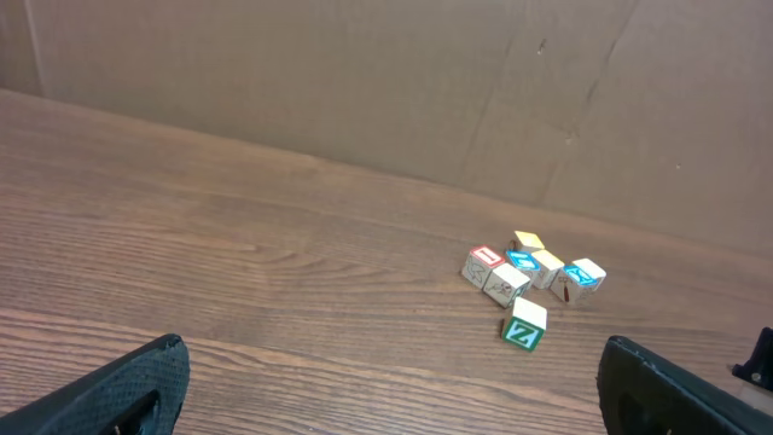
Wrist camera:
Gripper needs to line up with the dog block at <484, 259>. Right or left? right
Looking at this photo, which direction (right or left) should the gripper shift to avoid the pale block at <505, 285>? left
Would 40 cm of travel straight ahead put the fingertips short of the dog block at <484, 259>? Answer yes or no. no
